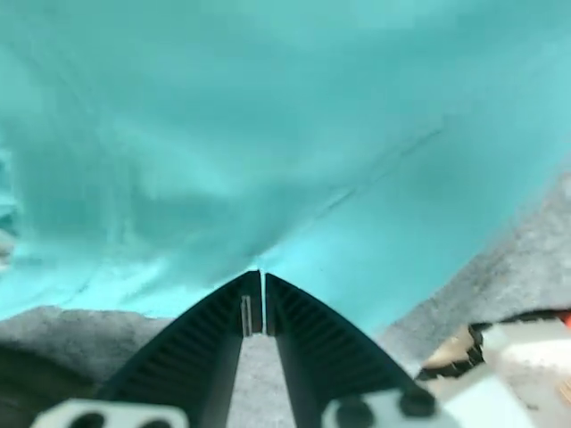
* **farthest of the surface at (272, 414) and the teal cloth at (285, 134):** the surface at (272, 414)
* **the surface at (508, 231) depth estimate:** 0.179 metres
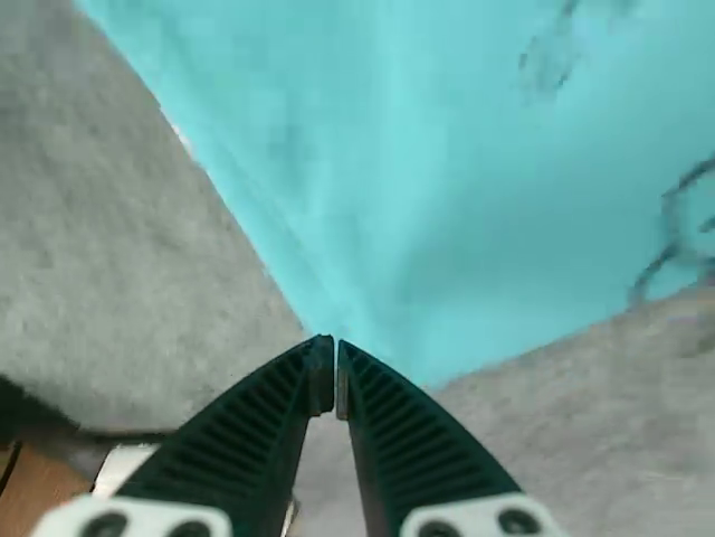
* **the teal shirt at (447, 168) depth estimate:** 0.146 metres
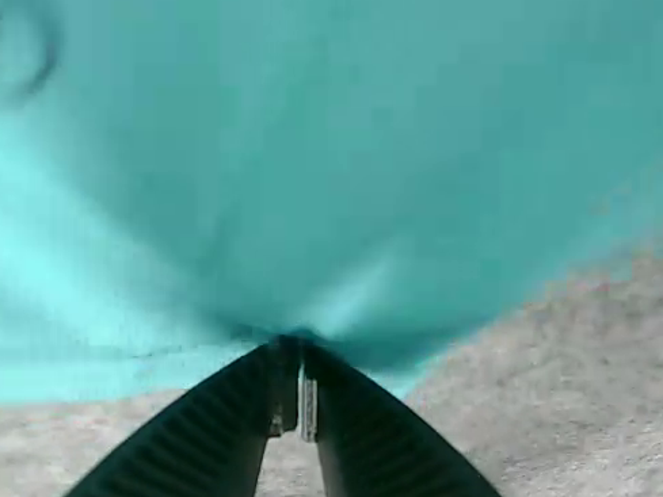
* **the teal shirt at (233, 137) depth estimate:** 0.098 metres
